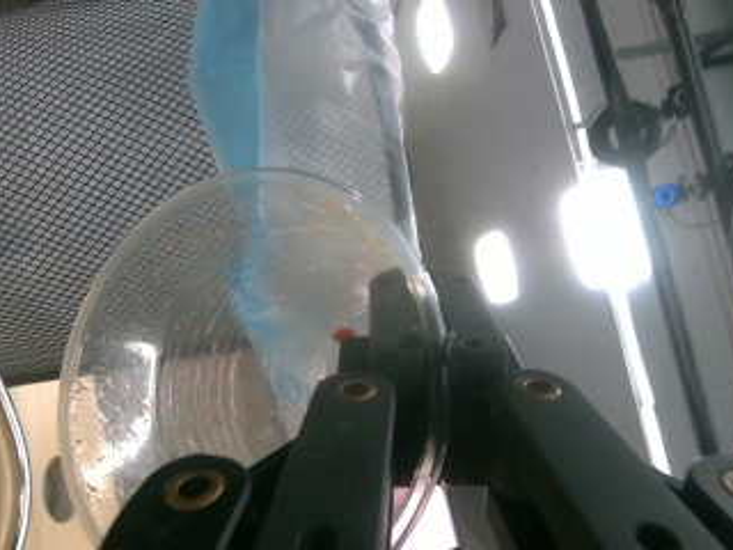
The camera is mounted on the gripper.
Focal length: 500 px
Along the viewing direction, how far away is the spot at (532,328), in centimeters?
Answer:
348.2 centimeters from the camera.
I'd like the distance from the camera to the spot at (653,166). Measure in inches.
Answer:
About 93.5 inches from the camera.
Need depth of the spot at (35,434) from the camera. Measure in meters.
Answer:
0.362 meters or so.
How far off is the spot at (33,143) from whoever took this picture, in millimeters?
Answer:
Looks like 188 millimeters.
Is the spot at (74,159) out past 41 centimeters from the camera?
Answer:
no
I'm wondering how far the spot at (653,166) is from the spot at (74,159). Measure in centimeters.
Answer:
About 269.2 centimeters apart.
